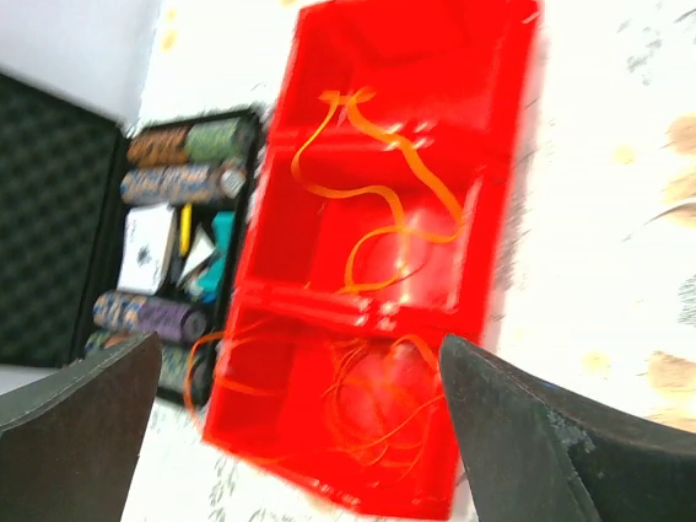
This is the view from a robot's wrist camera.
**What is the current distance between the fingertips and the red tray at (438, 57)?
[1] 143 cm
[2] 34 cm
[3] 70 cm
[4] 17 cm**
2

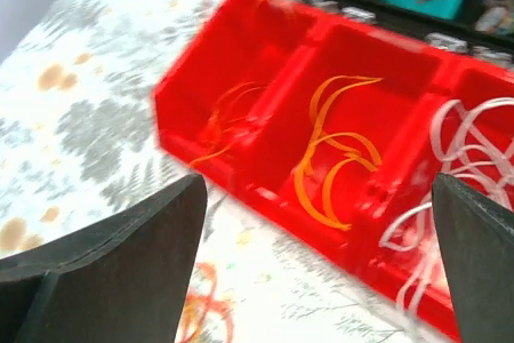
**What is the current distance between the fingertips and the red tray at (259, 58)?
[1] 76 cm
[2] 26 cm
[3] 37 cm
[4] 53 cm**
3

